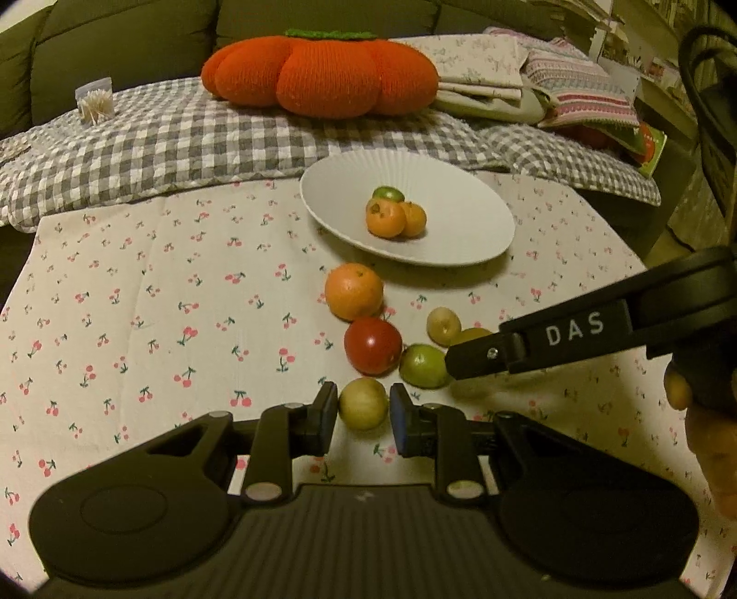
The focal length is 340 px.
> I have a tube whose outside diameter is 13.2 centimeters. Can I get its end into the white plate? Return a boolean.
True
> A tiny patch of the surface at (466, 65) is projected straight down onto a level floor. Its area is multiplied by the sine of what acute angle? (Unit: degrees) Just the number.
60
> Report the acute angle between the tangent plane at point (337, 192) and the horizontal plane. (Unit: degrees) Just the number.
27
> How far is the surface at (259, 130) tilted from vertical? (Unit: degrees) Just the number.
67
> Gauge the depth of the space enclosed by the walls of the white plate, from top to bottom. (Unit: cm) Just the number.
3.6
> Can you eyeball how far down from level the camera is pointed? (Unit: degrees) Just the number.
46
